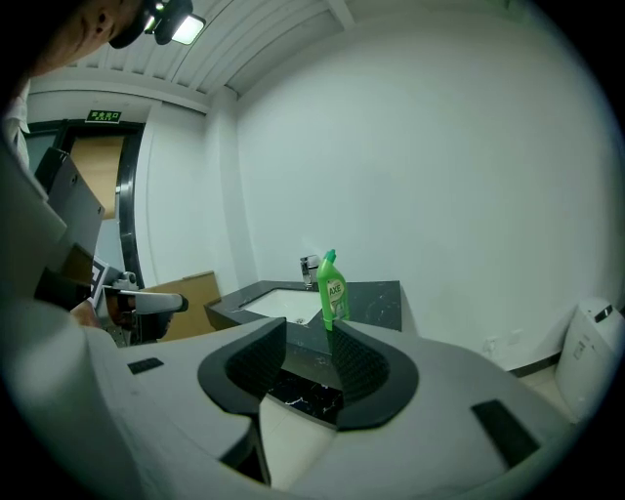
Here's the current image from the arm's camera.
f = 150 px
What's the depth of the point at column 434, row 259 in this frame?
562 millimetres

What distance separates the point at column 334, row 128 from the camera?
681 millimetres

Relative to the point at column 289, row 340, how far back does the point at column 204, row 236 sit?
719 millimetres

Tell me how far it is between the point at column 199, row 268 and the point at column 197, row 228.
335 millimetres

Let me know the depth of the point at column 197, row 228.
1050 millimetres

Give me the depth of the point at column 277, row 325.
96 millimetres

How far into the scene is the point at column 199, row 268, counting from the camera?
1038 millimetres

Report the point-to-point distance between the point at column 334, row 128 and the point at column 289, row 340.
995 millimetres

